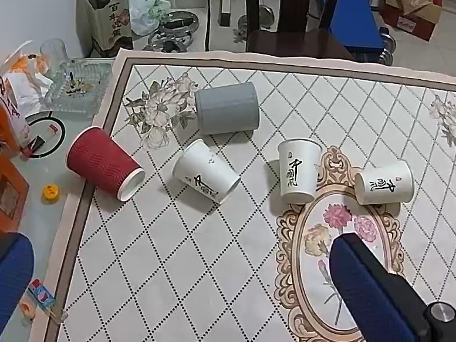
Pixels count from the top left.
If the grey cup at <223, 109> were picked up and set down at the red ribbed paper cup at <96, 156>, it would have traveled across the image to the left.
direction to move the red ribbed paper cup at <96, 156> to reach the white paper cup at <204, 170>, left or right: right
The grey cup at <223, 109> is the target; the vertical direction the white paper cup at <204, 170> needs to travel in the image is up.
